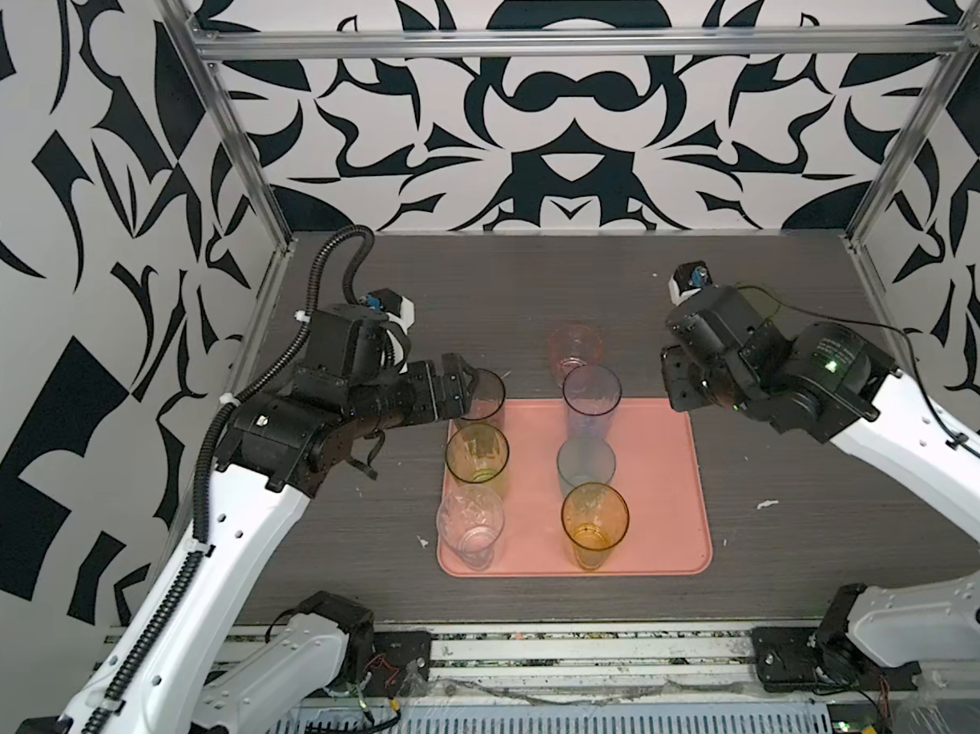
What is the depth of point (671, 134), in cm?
112.1
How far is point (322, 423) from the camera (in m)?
0.476
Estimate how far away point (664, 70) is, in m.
1.018
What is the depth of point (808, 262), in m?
1.228
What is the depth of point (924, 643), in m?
0.563
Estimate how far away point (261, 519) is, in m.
0.436
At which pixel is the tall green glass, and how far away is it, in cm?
(476, 453), 87.2 cm
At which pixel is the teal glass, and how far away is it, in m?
(580, 459), 0.850 m
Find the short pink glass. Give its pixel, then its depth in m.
(573, 351), 1.037 m
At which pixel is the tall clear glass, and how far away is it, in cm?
(471, 527), 85.0 cm
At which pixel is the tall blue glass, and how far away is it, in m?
(590, 418), 0.862 m
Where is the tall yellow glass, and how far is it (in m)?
(590, 525), 0.854 m
